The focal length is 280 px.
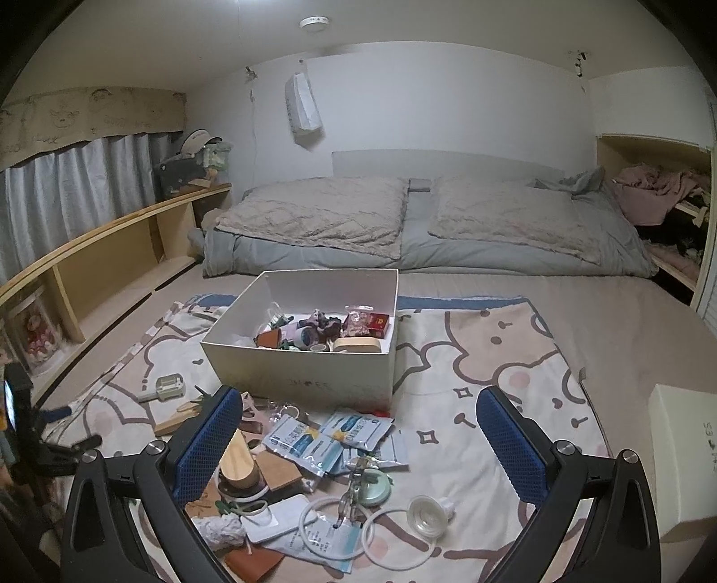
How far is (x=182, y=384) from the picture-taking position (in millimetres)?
437

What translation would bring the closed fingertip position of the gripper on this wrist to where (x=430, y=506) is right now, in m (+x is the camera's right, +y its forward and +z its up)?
(0.071, 0.099, -0.170)

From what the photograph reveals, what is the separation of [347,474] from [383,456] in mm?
52

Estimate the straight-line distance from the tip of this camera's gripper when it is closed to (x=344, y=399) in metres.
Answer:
0.293

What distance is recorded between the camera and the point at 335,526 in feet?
0.771

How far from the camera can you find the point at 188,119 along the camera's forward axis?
41.65 inches

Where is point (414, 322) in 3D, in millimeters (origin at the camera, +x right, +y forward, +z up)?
(114, 580, -29)

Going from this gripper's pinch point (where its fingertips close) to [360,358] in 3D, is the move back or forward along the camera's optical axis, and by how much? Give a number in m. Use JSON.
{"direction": "forward", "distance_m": 0.222}

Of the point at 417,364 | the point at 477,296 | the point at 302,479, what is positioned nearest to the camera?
the point at 302,479

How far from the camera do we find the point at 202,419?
79 millimetres

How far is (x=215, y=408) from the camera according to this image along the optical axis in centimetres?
8.7

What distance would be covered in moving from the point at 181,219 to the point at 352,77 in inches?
39.61

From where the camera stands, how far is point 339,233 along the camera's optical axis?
2.981 ft

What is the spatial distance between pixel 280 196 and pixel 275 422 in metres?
0.913

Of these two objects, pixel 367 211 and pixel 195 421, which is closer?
pixel 195 421

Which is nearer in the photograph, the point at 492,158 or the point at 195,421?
the point at 195,421

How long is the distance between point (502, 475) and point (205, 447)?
34.7 cm

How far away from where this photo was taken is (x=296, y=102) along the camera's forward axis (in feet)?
3.072

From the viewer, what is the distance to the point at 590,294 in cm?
65.5

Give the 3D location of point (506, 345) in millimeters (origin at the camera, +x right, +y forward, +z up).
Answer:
(295, 504, -74)

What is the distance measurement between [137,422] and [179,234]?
3.222ft

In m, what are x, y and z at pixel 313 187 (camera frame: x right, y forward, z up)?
(-0.201, 1.066, 0.503)

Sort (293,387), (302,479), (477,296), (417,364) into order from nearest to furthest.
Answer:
1. (302,479)
2. (293,387)
3. (417,364)
4. (477,296)

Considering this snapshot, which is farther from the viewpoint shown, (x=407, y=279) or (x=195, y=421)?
(x=407, y=279)

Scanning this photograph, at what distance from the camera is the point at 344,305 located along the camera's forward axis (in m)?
0.620

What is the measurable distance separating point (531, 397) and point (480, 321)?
9.04 inches

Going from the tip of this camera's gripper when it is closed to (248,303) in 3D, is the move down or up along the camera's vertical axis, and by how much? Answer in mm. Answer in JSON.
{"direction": "up", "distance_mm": 46}
